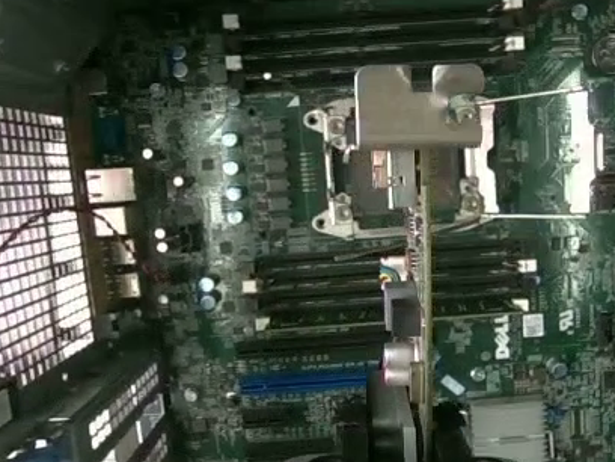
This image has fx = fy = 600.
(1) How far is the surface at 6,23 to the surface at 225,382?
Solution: Looks like 213mm.
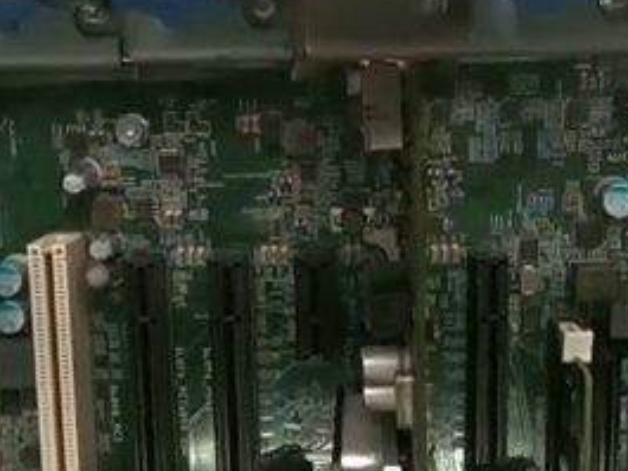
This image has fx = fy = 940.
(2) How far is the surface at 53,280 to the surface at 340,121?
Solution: Looks like 76mm.
